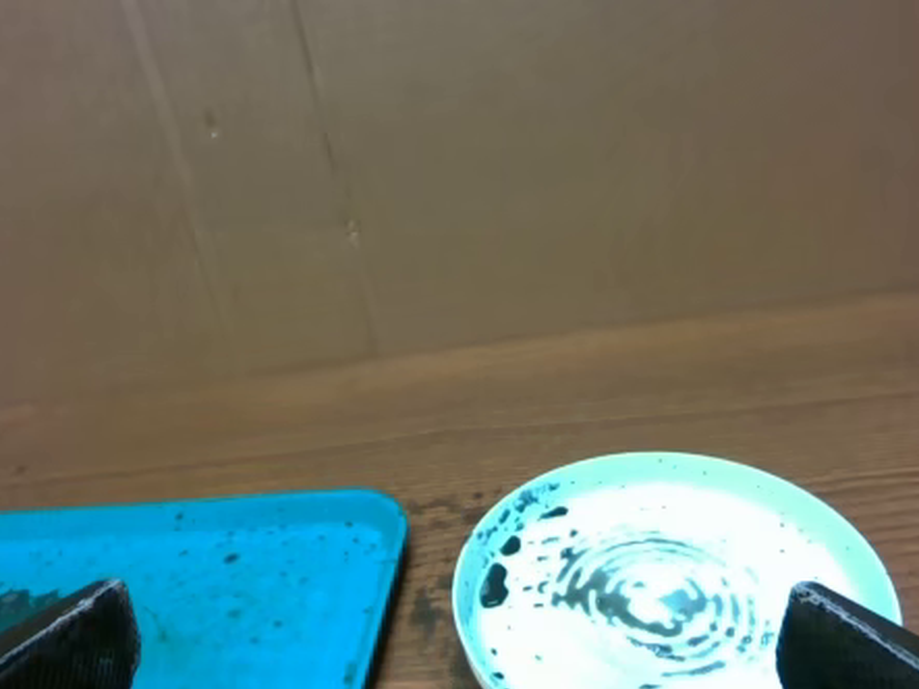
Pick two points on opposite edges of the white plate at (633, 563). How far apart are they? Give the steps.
True size ≈ 18.3 cm
Edges: (453, 597), (897, 601)
Apparent size = √((897 - 453)² + (601 - 597)²) = 444 px
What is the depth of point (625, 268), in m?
0.594
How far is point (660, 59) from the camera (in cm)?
51.8
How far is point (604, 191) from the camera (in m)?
0.567
